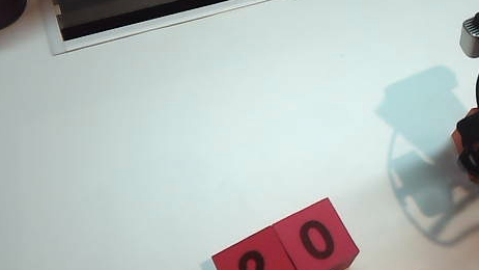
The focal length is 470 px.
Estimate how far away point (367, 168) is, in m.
0.448
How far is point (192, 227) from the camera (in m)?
0.409
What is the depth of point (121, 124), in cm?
44.8
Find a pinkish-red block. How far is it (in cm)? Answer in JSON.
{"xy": [315, 239], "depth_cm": 36.2}
